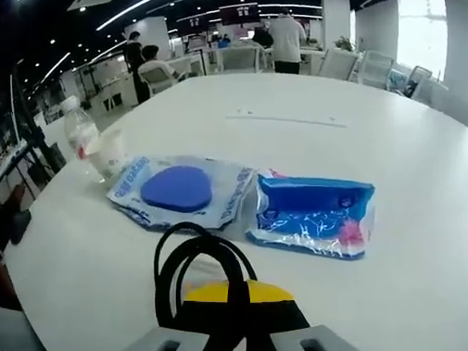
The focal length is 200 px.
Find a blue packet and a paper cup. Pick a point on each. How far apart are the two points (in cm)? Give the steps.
Blue packet: at (312, 216), depth ≈ 20.4 cm
Paper cup: at (111, 151), depth ≈ 25.3 cm
Offset in the image plane ≈ 29.4 cm
Depth offset = 25.3 - 20.4 = 4.9 cm
Straight-line distance = √(offset in the image plane² + depth offset²) = √(29.4² + 4.9²) = 29.8 cm
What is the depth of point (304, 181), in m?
0.196
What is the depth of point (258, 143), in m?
0.343
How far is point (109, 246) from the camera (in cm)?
21.2
